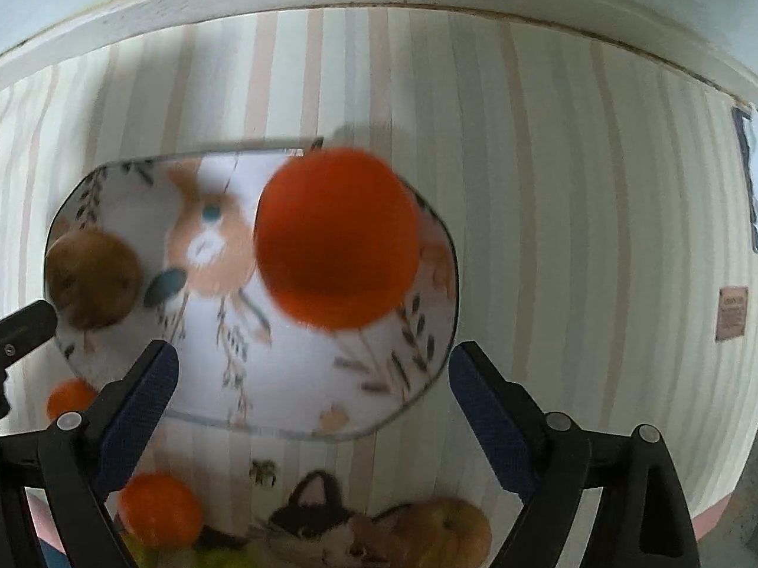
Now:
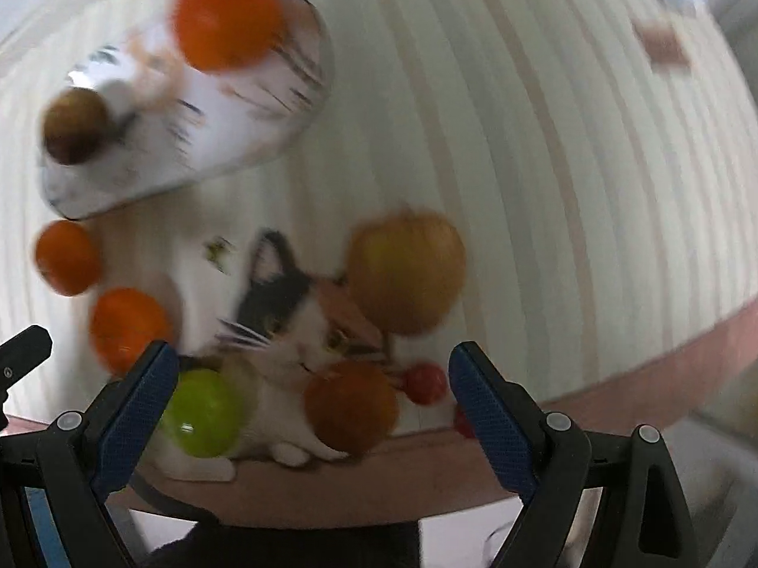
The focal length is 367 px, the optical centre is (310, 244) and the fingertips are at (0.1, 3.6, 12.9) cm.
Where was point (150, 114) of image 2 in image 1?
[197, 290]
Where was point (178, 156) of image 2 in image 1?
[232, 372]
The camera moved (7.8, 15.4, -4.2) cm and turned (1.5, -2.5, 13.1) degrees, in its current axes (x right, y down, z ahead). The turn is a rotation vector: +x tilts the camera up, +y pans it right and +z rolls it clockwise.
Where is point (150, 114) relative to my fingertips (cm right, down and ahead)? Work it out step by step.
Match in image 1: (197, 290)
Lens distortion: too large to triangulate
Depth by eye ≈ 26.1 cm
Right of the camera ≈ -12.8 cm
Down from the camera ≈ -10.4 cm
Offset = (right, down, depth) - fingertips = (-12.8, -10.4, 26.1) - (0.1, 3.6, 12.9) = (-12.9, -14.0, 13.2) cm
Between the fingers? no
